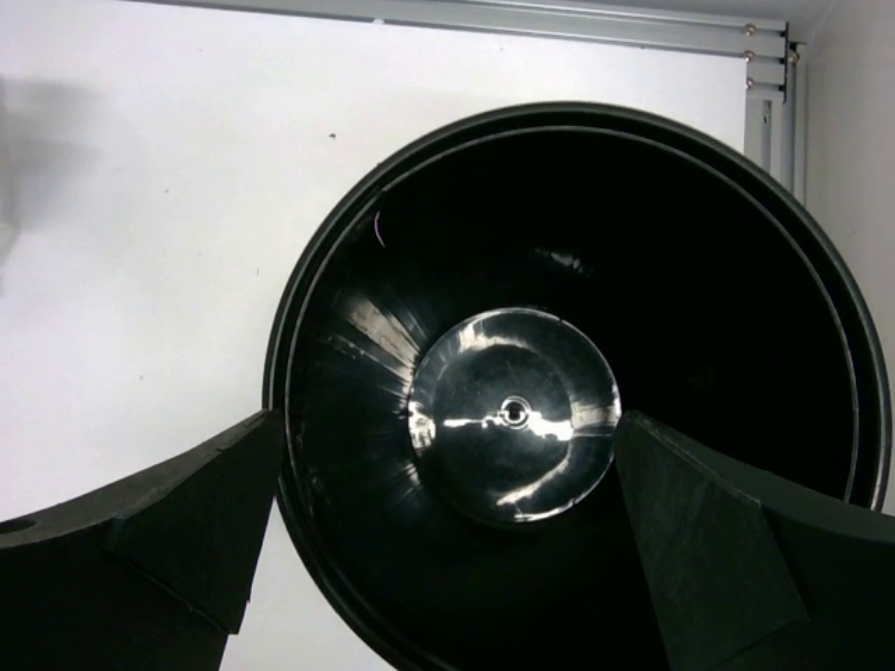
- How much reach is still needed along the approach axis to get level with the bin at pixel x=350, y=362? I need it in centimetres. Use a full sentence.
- To be level with the bin at pixel x=350, y=362, the gripper must still advance 10 cm.
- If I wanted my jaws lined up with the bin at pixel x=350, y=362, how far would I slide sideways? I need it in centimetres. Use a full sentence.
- The TCP must translate sideways to align with the bin at pixel x=350, y=362, by 5 cm to the left.
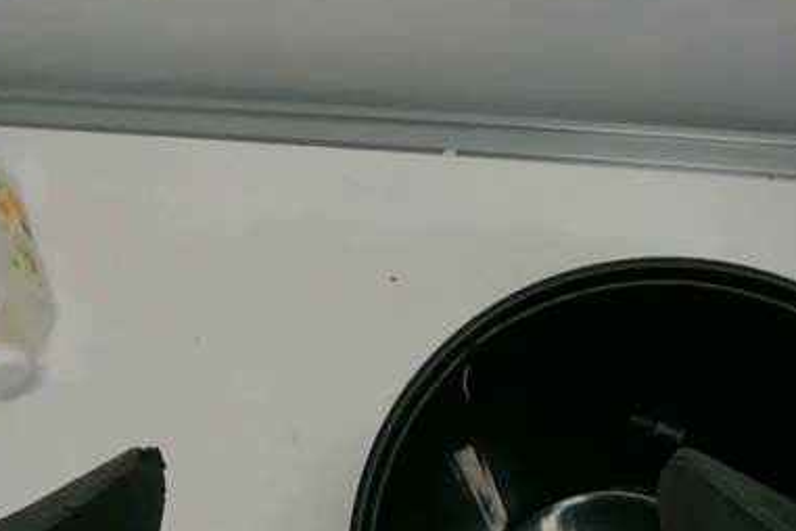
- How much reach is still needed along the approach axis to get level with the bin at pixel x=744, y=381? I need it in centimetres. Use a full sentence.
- To be level with the bin at pixel x=744, y=381, the gripper must still advance 15 cm.
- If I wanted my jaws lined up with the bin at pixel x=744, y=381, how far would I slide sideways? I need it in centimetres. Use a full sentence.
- The TCP must translate sideways to align with the bin at pixel x=744, y=381, by 15 cm to the right.
